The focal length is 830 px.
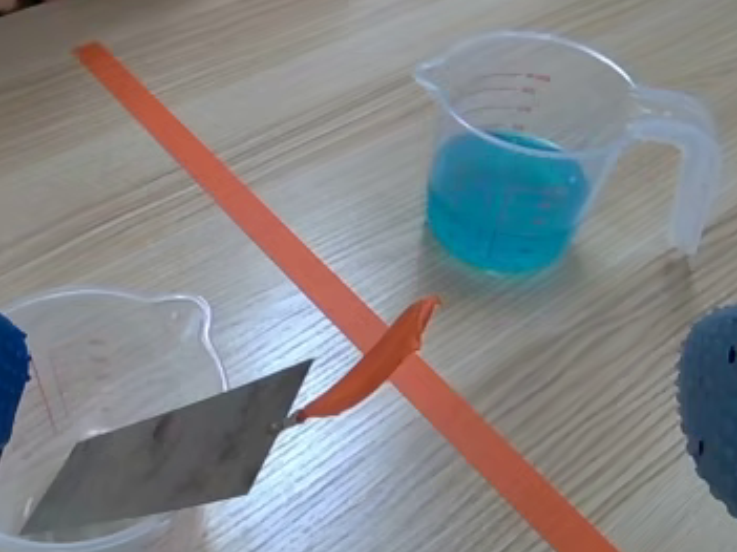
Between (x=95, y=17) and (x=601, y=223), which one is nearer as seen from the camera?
(x=601, y=223)

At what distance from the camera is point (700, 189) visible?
1.304 ft

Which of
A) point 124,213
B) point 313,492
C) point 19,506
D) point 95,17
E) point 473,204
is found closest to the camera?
point 19,506

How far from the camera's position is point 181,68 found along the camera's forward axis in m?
0.510

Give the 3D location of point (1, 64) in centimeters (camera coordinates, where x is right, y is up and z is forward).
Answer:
(-22.8, 13.2, 49.6)

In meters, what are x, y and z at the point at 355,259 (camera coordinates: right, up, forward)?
(-0.007, 0.008, 0.416)

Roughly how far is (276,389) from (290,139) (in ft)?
0.893

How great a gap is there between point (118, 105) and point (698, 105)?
1.015 feet

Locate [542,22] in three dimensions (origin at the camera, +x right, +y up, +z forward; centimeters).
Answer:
(11.7, 17.3, 58.2)

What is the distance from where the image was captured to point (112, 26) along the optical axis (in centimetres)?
53.4

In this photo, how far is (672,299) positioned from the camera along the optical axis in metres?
0.420

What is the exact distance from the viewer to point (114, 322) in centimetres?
27.5

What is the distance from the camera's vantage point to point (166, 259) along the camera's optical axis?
40.3 centimetres

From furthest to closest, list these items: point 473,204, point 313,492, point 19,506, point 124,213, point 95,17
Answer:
1. point 95,17
2. point 124,213
3. point 473,204
4. point 313,492
5. point 19,506

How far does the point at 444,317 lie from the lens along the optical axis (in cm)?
39.6

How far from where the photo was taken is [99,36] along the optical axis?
524mm

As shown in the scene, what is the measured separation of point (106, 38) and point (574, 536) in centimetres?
40.7

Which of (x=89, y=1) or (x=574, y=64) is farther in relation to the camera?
(x=89, y=1)

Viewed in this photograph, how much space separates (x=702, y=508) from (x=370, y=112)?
0.280 m

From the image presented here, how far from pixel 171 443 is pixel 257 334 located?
0.132 meters

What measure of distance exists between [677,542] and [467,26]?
14.46 inches

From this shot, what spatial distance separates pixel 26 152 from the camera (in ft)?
1.462

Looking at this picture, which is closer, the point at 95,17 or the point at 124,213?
the point at 124,213
